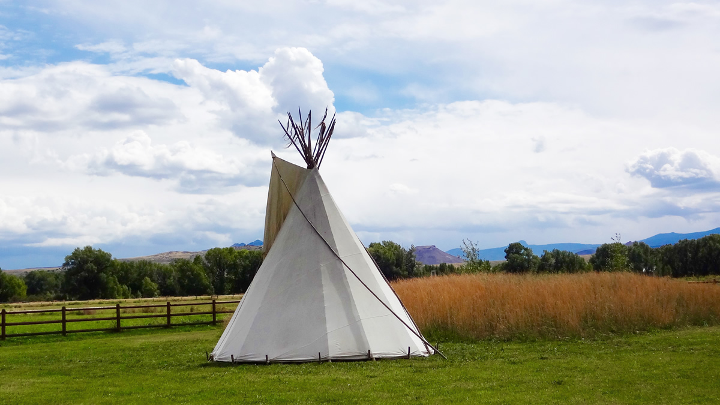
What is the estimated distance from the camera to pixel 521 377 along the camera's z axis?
788 centimetres

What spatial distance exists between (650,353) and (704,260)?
5077cm

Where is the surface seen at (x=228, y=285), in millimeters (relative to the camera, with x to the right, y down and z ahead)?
(-14306, 9036, 62875)

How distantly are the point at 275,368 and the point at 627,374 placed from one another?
16.8 ft

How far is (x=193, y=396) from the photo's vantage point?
282 inches

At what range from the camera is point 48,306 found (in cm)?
3578

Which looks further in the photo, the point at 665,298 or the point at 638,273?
the point at 638,273

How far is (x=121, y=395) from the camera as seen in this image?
7.63 meters

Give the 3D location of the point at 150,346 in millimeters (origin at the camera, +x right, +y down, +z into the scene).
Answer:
(-5035, 3468, 13875)

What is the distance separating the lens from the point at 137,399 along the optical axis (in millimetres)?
7266

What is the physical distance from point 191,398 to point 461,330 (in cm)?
703

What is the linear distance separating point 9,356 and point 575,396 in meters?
12.4

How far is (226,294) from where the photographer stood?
56312mm

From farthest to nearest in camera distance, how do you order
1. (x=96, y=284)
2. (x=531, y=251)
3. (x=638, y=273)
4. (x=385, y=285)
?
(x=96, y=284) > (x=531, y=251) > (x=638, y=273) > (x=385, y=285)

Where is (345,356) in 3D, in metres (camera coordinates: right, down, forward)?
(-0.23, 2.50, 9.36)

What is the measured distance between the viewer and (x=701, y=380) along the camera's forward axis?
738 cm

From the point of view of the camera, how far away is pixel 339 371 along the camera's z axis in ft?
27.8

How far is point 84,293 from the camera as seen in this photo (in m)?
57.7

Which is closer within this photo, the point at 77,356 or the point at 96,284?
the point at 77,356

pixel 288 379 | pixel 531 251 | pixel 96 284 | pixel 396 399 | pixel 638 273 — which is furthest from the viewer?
pixel 96 284

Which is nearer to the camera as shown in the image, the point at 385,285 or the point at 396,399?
the point at 396,399

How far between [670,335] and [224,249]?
63632 mm

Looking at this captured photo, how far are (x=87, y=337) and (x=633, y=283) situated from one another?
15816 mm
